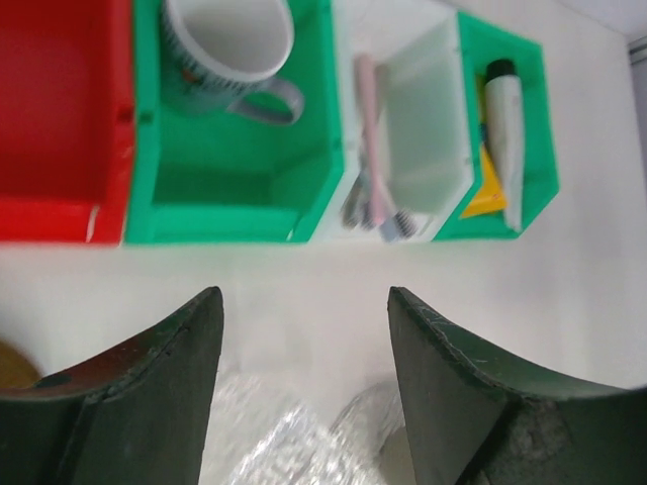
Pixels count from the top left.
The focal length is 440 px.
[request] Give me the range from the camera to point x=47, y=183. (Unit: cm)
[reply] The depth is 24.0 cm.
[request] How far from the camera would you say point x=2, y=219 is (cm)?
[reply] About 19.8 cm.
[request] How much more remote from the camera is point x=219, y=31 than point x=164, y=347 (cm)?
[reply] That's about 14.5 cm.
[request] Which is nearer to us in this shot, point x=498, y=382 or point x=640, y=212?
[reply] Point x=498, y=382 sits closer.
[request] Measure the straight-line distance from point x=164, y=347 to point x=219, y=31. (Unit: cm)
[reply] Close to 20.1 cm.
